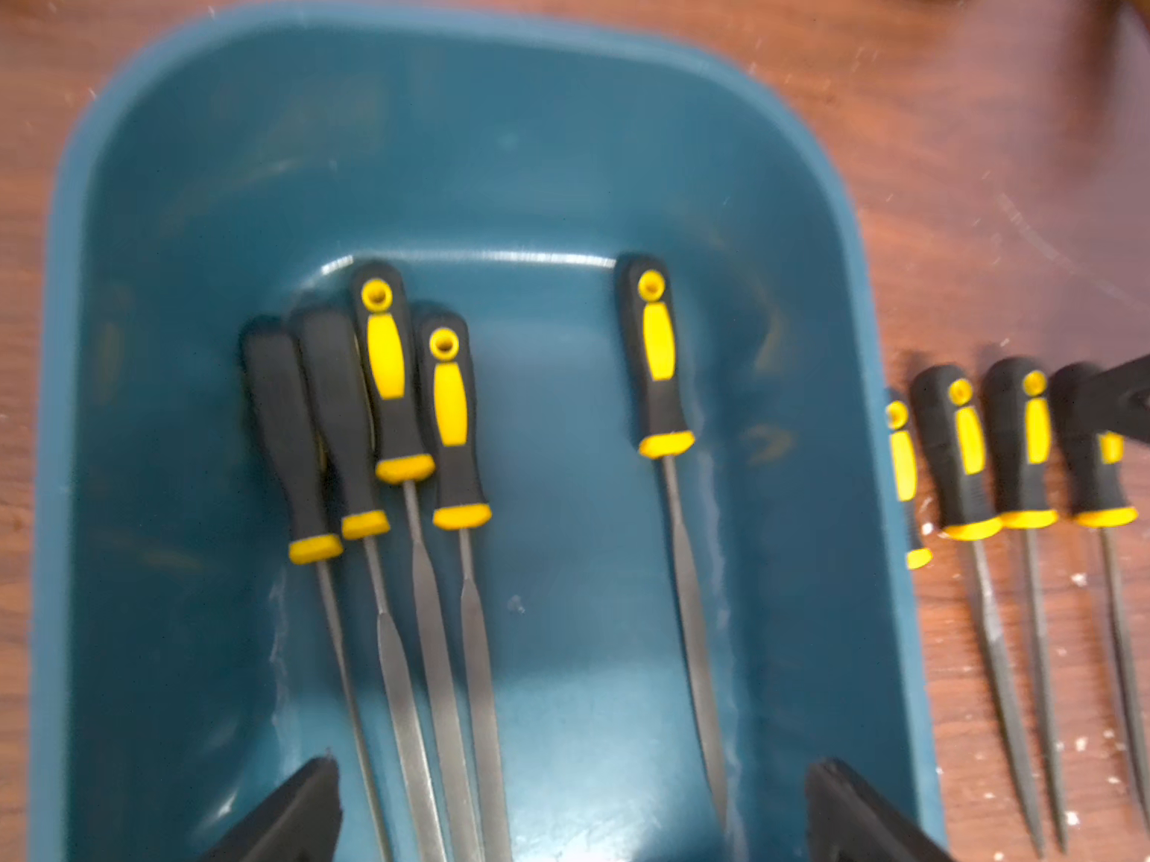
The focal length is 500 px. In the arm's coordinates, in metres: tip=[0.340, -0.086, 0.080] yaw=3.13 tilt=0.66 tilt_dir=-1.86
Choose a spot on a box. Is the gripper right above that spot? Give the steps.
Box: at (176, 195)
Where the gripper would land: (524, 691)
Gap right in the picture ≈ -0.081 m
Gap up in the picture ≈ 0.107 m
Picture right, in the arm's axes = (cos(yaw), sin(yaw)) = (cos(3.13), sin(3.13)) = (-1.000, 0.012)
Picture up, in the arm's axes = (-sin(yaw), cos(yaw)) = (-0.012, -1.000)
Move = gap right × picture right + gap up × picture up = -0.081 × (-1.000, 0.012) + 0.107 × (-0.012, -1.000) = (0.080, -0.108) m
New position = tip + move = (0.340, -0.086) + (0.080, -0.108) = (0.420, -0.194) m
Distance to move = √(0.080² + (-0.108)²) = 0.134 m
Lined up (within 0.02 m)? 0.134 ≥ 0.02, so no
